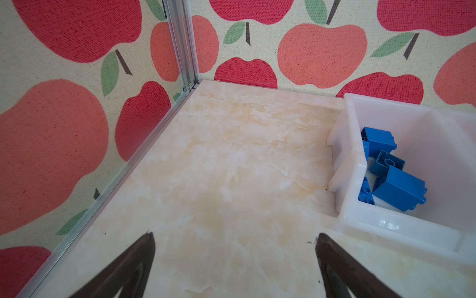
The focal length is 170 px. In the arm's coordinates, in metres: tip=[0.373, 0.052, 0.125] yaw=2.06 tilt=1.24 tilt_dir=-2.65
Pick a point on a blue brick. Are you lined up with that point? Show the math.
Blue brick: pixel (399, 187)
Where the gripper would land if it went straight down: (234, 276)
Error right in the picture: about 0.206 m
Error up in the picture: about 0.081 m
Picture right, in the arm's axes = (cos(yaw), sin(yaw)) = (cos(2.06), sin(2.06)) = (-0.470, 0.883)
Picture up, in the arm's axes = (-sin(yaw), cos(yaw)) = (-0.883, -0.470)
Move = error right * picture right + error up * picture up = 0.206 * (-0.470, 0.883) + 0.081 * (-0.883, -0.470) = (-0.168, 0.144) m
Goal = tip + move = (0.373, 0.052) + (-0.168, 0.144) = (0.205, 0.196) m
Length of the move = sqrt((-0.168)^2 + 0.144^2) = 0.221 m
Lined up (within 0.02 m)? 0.221 >= 0.02, so no
